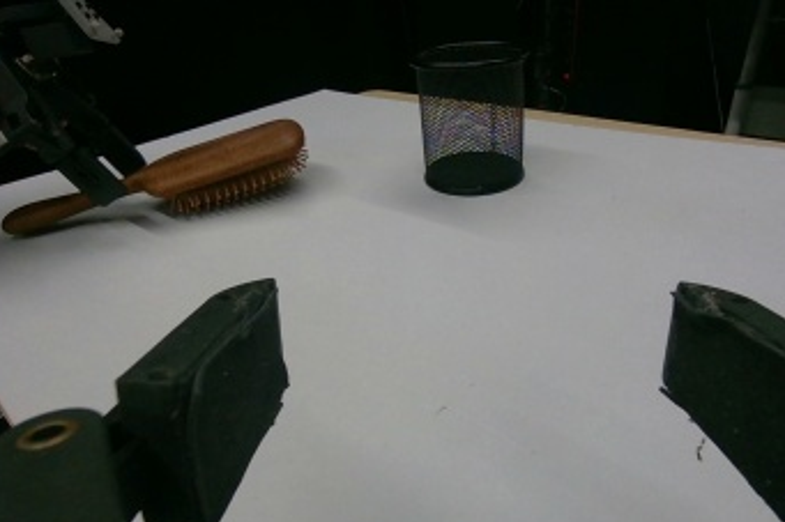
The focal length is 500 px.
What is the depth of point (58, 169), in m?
0.361
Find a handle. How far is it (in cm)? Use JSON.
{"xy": [33, 217], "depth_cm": 39.0}
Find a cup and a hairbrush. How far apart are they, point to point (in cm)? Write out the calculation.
Cup: at (468, 72), depth ≈ 33.8 cm
Hairbrush: at (229, 169), depth ≈ 38.4 cm
Offset across the image ≈ 18.9 cm
Depth offset = 38.4 − 33.8 = 4.6 cm
Total distance = √(offset across the image² + depth offset²) = √(18.9² + 4.6²) = 19.5 cm
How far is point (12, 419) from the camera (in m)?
0.227
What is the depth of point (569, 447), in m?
0.191
